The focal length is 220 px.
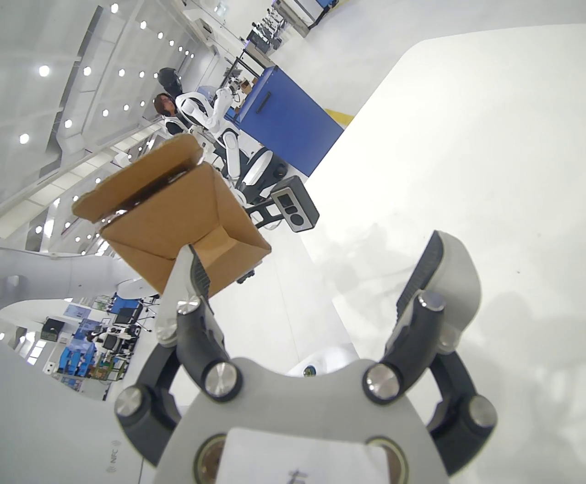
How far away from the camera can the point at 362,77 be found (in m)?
2.17

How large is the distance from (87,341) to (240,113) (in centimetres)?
486.0

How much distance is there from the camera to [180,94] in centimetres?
210.0

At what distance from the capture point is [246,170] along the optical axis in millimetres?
2949

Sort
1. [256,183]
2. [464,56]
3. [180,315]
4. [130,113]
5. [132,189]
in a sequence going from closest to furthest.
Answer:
1. [180,315]
2. [132,189]
3. [464,56]
4. [256,183]
5. [130,113]

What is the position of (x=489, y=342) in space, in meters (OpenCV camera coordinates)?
(0.202, 0.118, 0.228)

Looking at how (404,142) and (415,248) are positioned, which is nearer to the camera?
(415,248)

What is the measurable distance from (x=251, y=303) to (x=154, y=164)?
2113mm

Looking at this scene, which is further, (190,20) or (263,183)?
(190,20)

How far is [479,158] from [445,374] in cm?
36.6

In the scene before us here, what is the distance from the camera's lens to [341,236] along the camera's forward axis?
468 mm

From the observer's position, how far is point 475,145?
33.2 centimetres

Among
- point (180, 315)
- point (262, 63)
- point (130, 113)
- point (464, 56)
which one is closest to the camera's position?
point (180, 315)

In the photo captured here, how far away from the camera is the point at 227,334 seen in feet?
6.94

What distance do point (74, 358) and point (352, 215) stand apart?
550.5 cm

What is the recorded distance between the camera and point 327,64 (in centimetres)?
314.9

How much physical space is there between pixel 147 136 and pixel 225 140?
4.55m

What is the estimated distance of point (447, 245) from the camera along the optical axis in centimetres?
8.3

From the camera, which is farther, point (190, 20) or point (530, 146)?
point (190, 20)

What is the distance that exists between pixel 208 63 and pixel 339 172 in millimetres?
6577

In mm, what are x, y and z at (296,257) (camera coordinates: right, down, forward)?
(-27, 215, 1864)

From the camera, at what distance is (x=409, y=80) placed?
51.7 cm

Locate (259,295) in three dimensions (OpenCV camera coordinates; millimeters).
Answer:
(-381, 586, 2031)
